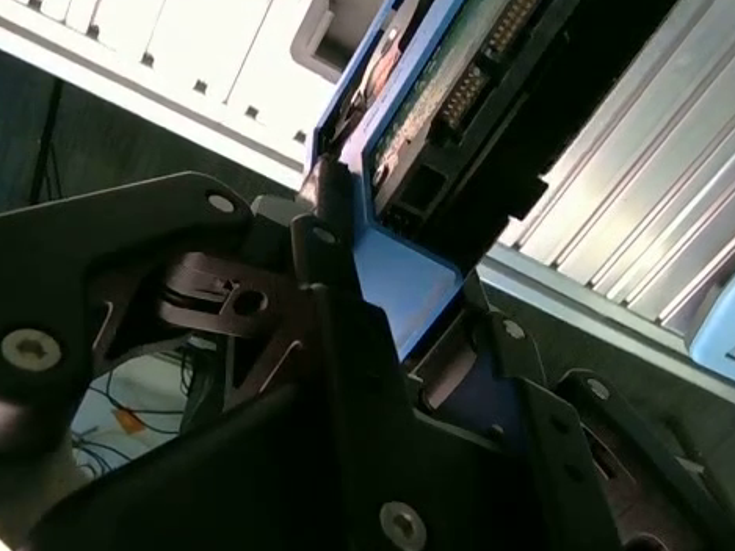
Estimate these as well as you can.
What's the depth to point column 333, row 287?
(1) 0.166 m
(2) 0.104 m
(3) 0.264 m
Answer: 2
Where along the depth axis is point column 497, row 254, counting from the camera?
(1) 0.518 m
(2) 0.305 m
(3) 0.180 m
(4) 0.106 m
Answer: 1
what is distance of point column 624, row 265 to the camera
(1) 0.789 m
(2) 1.176 m
(3) 0.529 m
(4) 1.752 m
Answer: 3
